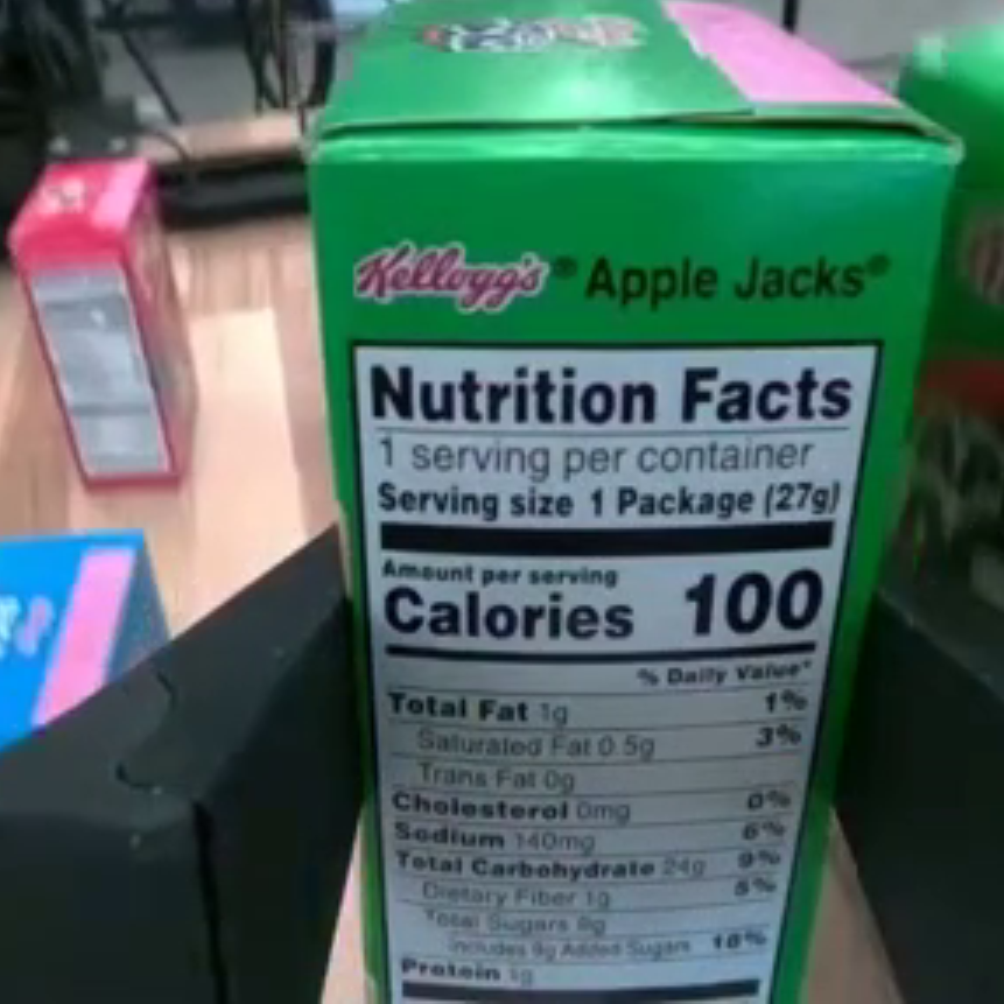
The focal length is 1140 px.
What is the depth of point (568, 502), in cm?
8.4
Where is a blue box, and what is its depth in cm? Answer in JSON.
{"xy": [50, 624], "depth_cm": 25.9}
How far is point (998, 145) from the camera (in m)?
0.106
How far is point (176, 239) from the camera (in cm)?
69.4
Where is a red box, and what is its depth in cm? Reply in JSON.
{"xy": [89, 246], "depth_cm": 42.8}
